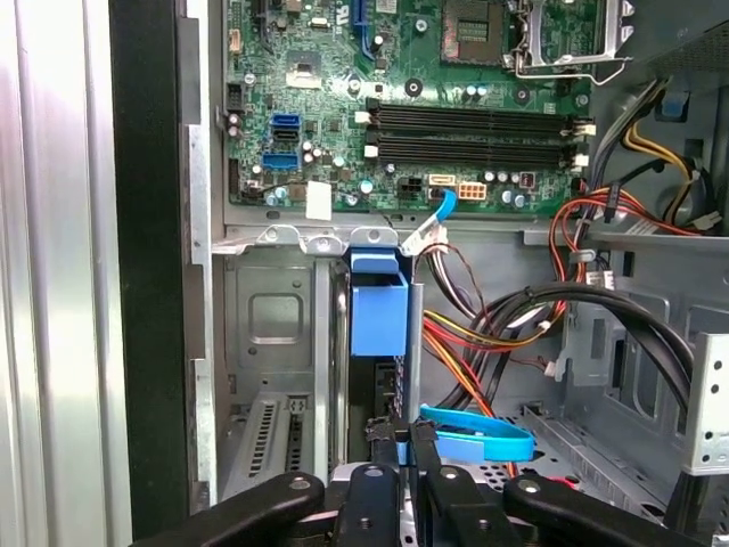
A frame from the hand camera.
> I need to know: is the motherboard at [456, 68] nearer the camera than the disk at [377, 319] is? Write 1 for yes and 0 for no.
0
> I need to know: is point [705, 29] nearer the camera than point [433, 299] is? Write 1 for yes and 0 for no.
1
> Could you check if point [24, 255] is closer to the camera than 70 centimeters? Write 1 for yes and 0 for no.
1
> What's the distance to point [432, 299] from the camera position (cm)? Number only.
31.9
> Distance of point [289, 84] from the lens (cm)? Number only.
28.4
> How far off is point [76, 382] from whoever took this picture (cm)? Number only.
30.6
